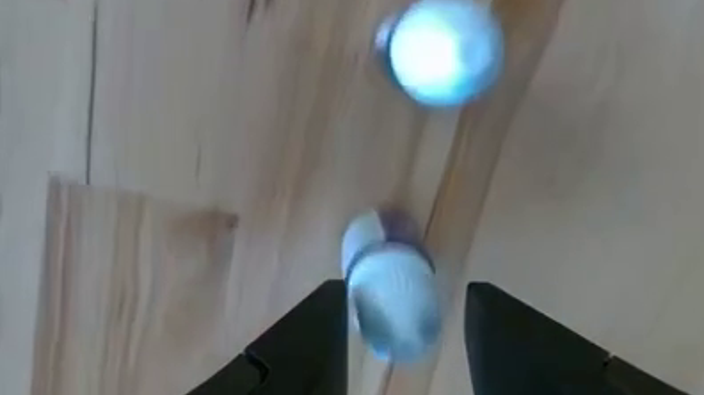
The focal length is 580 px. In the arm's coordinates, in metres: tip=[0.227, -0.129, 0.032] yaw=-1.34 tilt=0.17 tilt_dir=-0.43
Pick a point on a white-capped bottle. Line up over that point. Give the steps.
White-capped bottle: pixel (392, 294)
Spot straight below the gripper: (416, 313)
Gap right in the picture ≈ -0.005 m
Gap up in the picture ≈ 0.003 m
Picture right, in the arm's axes = (cos(yaw), sin(yaw)) = (cos(-1.34), sin(-1.34)) = (0.229, -0.973)
Picture up, in the arm's axes = (-sin(yaw), cos(yaw)) = (0.973, 0.229)
Move = gap right * picture right + gap up * picture up = -0.005 * (0.229, -0.973) + 0.003 * (0.973, 0.229) = (0.002, 0.006) m
New position = tip + move = (0.227, -0.129) + (0.002, 0.006) = (0.229, -0.123) m
Distance to move = sqrt(0.002^2 + 0.006^2) = 0.006 m
Lined up to begin with (within 0.02 m)? 0.006 < 0.02, so yes
